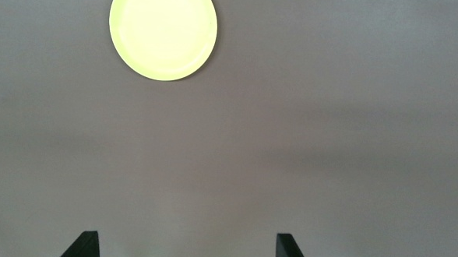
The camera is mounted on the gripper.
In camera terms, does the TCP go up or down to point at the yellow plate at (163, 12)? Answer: up
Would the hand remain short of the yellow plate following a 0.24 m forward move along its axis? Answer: Yes.
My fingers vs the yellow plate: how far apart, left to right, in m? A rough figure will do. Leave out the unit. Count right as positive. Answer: -0.07
